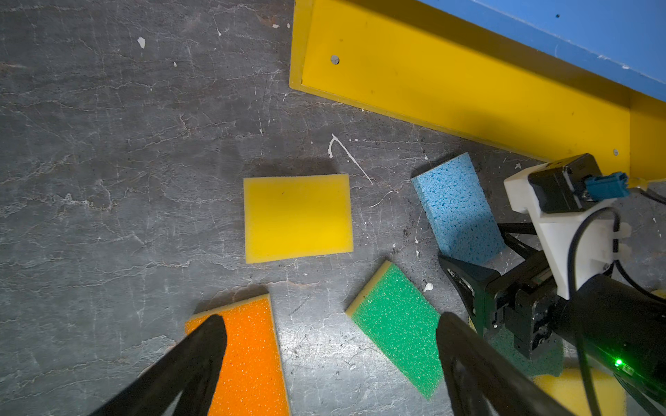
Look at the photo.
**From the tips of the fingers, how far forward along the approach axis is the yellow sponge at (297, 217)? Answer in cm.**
12.2 cm.

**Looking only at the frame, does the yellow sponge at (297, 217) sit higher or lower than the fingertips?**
Higher.

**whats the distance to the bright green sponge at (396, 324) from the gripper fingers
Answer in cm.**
17.0 cm.

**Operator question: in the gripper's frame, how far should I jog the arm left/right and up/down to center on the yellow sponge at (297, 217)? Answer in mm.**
Left by 30 mm / down by 23 mm.

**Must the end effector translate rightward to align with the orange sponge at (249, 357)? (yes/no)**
No.

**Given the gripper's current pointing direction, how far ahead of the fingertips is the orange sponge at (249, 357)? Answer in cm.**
6.3 cm.

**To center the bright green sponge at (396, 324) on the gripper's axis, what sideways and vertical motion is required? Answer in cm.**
Right by 6.7 cm / down by 12.4 cm.

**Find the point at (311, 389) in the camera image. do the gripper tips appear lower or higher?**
Higher.

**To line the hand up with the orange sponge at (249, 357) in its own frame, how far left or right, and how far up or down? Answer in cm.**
Left by 7.1 cm / down by 12.0 cm.

